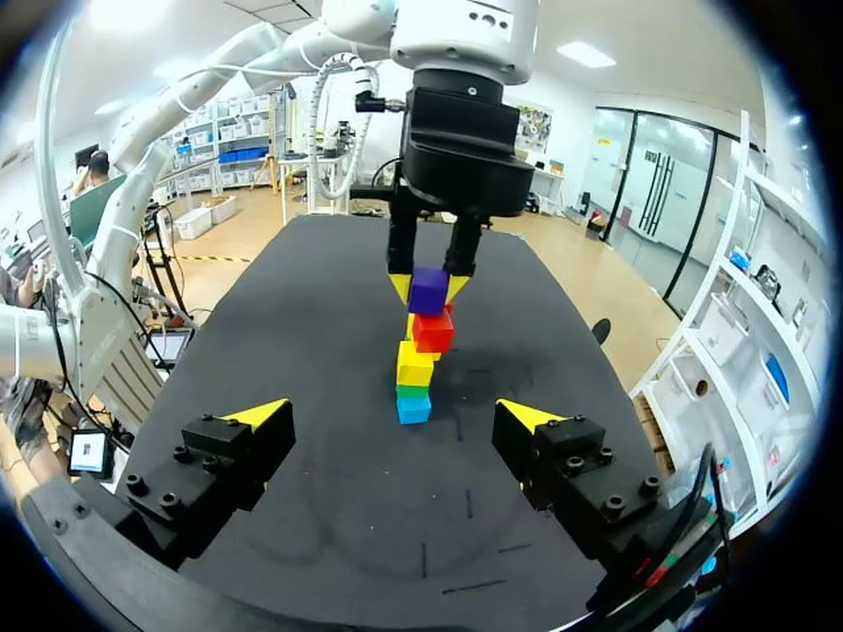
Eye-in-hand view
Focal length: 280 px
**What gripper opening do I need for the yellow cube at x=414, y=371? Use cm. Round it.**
about 3 cm

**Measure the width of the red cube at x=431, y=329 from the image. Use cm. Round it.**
about 3 cm

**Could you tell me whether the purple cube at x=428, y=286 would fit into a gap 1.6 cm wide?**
no

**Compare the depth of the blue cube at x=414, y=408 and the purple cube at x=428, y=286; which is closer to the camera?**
the purple cube

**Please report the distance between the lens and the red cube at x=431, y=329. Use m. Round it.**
about 0.24 m

